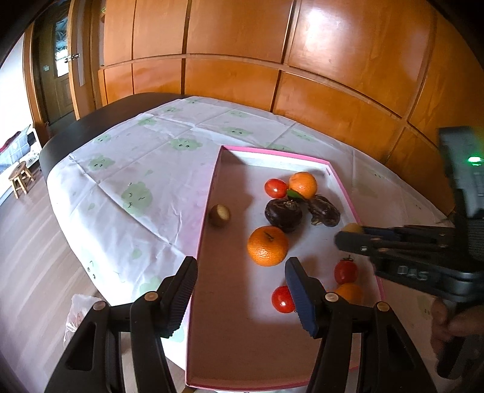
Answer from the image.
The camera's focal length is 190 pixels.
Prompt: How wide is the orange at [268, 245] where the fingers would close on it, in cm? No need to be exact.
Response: around 4 cm

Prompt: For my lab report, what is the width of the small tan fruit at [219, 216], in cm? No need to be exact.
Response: around 2 cm

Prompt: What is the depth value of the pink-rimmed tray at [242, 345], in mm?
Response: around 126 mm

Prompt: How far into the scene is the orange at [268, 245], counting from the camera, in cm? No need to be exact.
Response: around 16 cm

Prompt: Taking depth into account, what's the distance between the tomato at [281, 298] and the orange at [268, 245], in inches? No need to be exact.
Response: around 2 in

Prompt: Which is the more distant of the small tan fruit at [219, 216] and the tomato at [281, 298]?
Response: the small tan fruit

